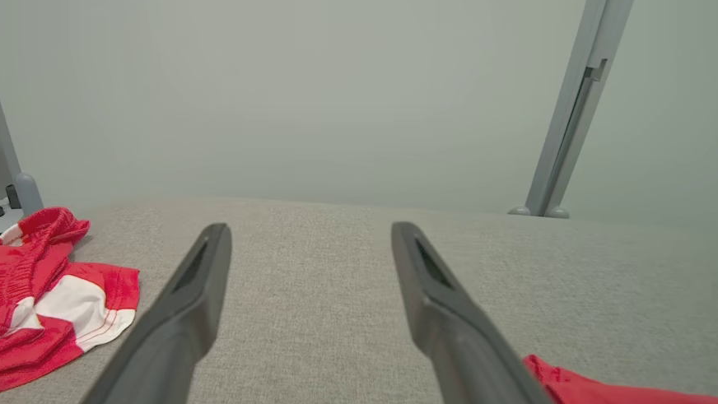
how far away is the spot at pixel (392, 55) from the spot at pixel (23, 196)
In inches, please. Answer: 30.7 in
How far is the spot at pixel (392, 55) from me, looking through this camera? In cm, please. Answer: 65.1 cm
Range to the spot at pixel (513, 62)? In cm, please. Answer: 66.0 cm
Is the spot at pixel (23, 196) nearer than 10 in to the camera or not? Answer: No
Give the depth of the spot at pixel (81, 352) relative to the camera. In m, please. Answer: 0.234 m
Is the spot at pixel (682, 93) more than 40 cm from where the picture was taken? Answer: Yes
